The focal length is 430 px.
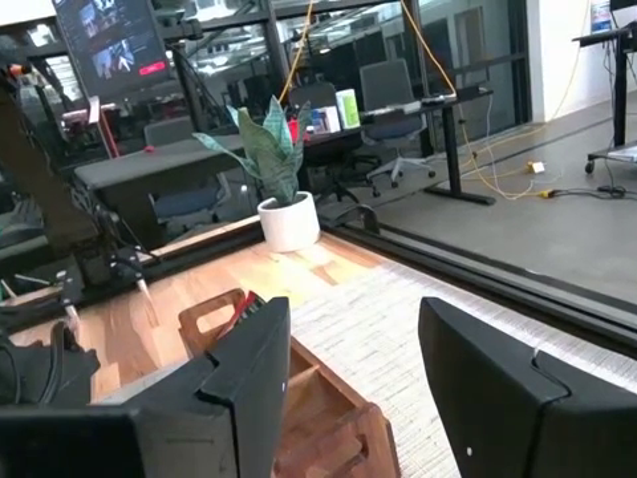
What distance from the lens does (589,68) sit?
4409 millimetres

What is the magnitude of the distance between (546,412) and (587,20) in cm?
540.5

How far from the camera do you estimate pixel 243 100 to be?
3.628 m

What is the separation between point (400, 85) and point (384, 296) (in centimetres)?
272.0

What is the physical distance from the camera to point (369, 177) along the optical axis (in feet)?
11.996

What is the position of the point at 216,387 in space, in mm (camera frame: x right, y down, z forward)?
(-15, 21, 62)

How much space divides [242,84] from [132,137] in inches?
38.81

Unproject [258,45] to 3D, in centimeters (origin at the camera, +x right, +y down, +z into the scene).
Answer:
(-49.7, -159.2, 355.5)

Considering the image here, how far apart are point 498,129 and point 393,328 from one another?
4646 mm

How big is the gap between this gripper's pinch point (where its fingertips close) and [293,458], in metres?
0.163

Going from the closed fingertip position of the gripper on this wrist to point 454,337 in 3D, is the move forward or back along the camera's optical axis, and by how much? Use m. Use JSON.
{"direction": "back", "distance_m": 0.025}

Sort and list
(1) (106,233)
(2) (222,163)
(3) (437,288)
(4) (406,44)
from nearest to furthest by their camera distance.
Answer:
(3) (437,288) < (1) (106,233) < (2) (222,163) < (4) (406,44)

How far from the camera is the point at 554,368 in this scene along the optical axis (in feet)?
0.222

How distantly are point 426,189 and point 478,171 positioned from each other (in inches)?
21.66

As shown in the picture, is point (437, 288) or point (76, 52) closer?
point (437, 288)

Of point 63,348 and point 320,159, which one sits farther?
point 320,159

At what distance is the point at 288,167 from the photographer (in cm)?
68.6

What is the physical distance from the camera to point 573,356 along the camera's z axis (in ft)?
1.119

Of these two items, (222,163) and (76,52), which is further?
(76,52)

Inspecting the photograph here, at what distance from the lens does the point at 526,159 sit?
3.713 metres

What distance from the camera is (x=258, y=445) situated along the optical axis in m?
0.073

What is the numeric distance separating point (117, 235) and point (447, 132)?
9.241 feet

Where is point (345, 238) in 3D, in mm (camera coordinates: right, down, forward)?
(44, -1, 699)

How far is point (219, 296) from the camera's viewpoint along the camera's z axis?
0.446m

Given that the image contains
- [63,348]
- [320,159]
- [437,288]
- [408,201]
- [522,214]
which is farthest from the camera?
[408,201]

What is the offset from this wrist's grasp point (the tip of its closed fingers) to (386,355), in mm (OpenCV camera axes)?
(52, 89, 291)

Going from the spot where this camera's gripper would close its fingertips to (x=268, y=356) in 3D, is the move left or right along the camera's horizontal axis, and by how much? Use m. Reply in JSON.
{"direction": "left", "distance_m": 0.020}
